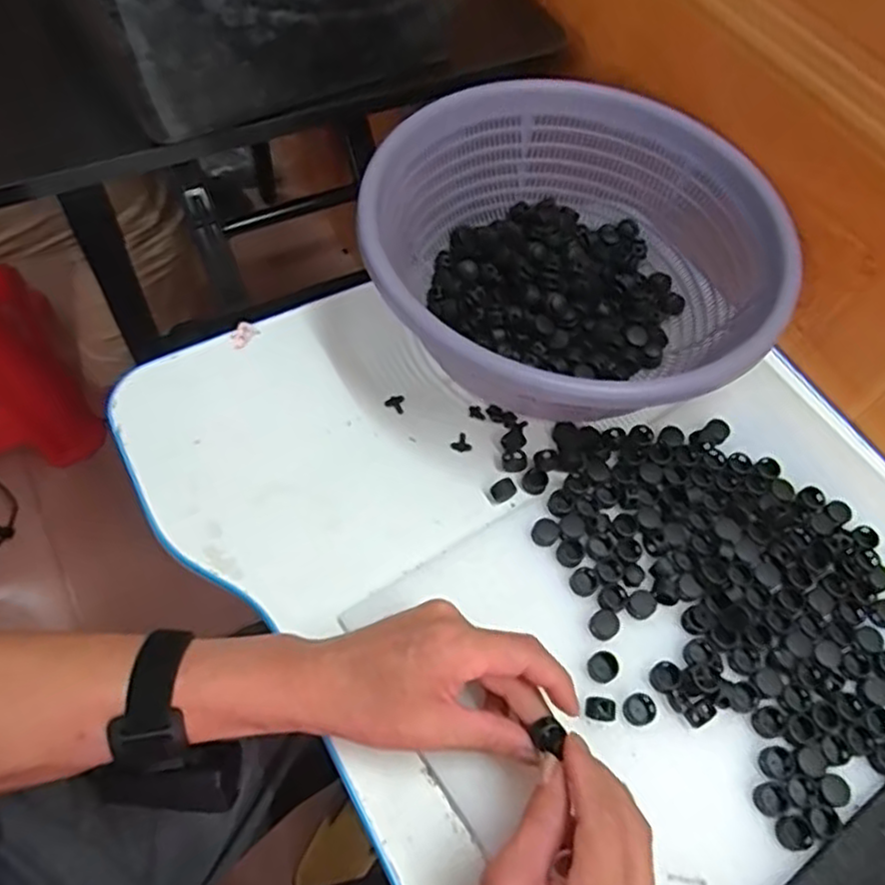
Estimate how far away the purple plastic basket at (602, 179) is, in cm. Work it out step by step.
Edge pixels: (359, 251), (802, 251)
Physical span ≈ 32.5 cm
Span in pixels = 802 - 359 = 443 px
Focal length ≈ 710 px
Distance = focal length * physical span / span in pixels = 710 * 32.5 / 443 = 52.1 cm
